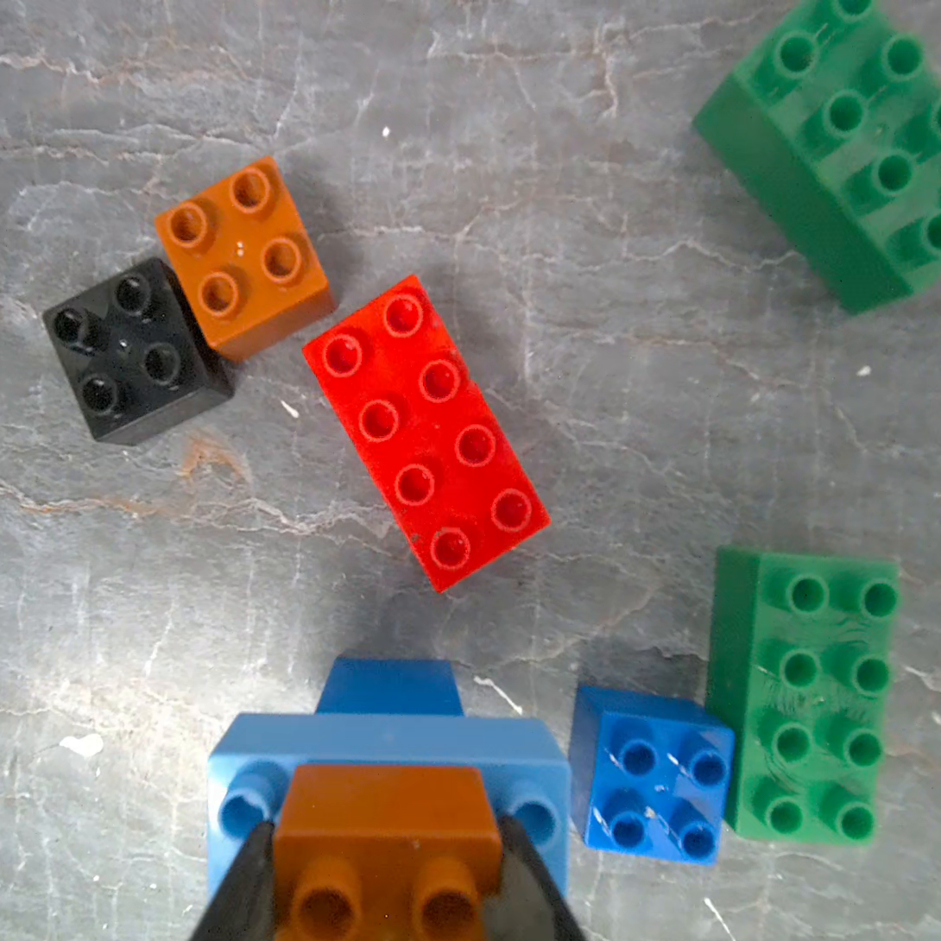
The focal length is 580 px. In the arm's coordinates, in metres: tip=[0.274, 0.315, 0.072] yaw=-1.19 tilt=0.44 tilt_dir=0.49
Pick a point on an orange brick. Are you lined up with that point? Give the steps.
Orange brick: at (381, 896)
Going straight down, the gripper lands at: (388, 846)
Offset right in the picture ≈ 0.000 m
Offset up in the picture ≈ 0.002 m
Picture right, in the arm's axes = (cos(yaw), sin(yaw)) = (cos(-1.19), sin(-1.19)) = (0.372, -0.928)
Picture up, in the arm's axes = (-sin(yaw), cos(yaw)) = (0.928, 0.372)
Move = offset right × picture right + offset up × picture up = 0.000 × (0.372, -0.928) + 0.002 × (0.928, 0.372) = (0.002, 0.001) m
Goal = tip + move = (0.274, 0.315) + (0.002, 0.001) = (0.276, 0.316) m
Length of the move = √(0.002² + 0.001²) = 0.002 m
Lined up (within 0.02 m)? 0.002 < 0.02, so yes
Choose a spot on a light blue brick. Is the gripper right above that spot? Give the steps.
Light blue brick: at (381, 741)
Going straight down, the gripper lands at: (388, 846)
Offset right in the picture ≈ -0.002 m
Offset up in the picture ≈ 0.011 m
Picture right, in the arm's axes = (cos(yaw), sin(yaw)) = (cos(-1.19), sin(-1.19)) = (0.372, -0.928)
Picture up, in the arm's axes = (-sin(yaw), cos(yaw)) = (0.928, 0.372)
Move = offset right × picture right + offset up × picture up = -0.002 × (0.372, -0.928) + 0.011 × (0.928, 0.372) = (0.009, 0.006) m
Goal = tip + move = (0.274, 0.315) + (0.009, 0.006) = (0.283, 0.321) m
Length of the move = √(0.009² + 0.006²) = 0.011 m
Lined up (within 0.02 m)? 0.011 < 0.02, so yes
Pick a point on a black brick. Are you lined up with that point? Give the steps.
Black brick: at (132, 350)
Going straight down, the gripper lands at: (388, 846)
Offset right in the picture ≈ -0.064 m
Offset up in the picture ≈ 0.086 m
Picture right, in the arm's axes = (cos(yaw), sin(yaw)) = (cos(-1.19), sin(-1.19)) = (0.372, -0.928)
Picture up, in the arm's axes = (-sin(yaw), cos(yaw)) = (0.928, 0.372)
Move = offset right × picture right + offset up × picture up = -0.064 × (0.372, -0.928) + 0.086 × (0.928, 0.372) = (0.056, 0.091) m
Goal = tip + move = (0.274, 0.315) + (0.056, 0.091) = (0.330, 0.406) m
Length of the move = √(0.056² + 0.091²) = 0.107 m
Lined up (within 0.02 m)? 0.107 ≥ 0.02, so no
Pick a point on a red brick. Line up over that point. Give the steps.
Red brick: at (424, 431)
Going straight down, the gripper lands at: (388, 846)
Offset right in the picture ≈ 0.005 m
Offset up in the picture ≈ 0.068 m
Picture right, in the arm's axes = (cos(yaw), sin(yaw)) = (cos(-1.19), sin(-1.19)) = (0.372, -0.928)
Picture up, in the arm's axes = (-sin(yaw), cos(yaw)) = (0.928, 0.372)
Move = offset right × picture right + offset up × picture up = 0.005 × (0.372, -0.928) + 0.068 × (0.928, 0.372) = (0.065, 0.021) m
Goal = tip + move = (0.274, 0.315) + (0.065, 0.021) = (0.339, 0.336) m
Length of the move = √(0.065² + 0.021²) = 0.068 m
Lined up to begin with (within 0.02 m)? 0.068 ≥ 0.02, so no
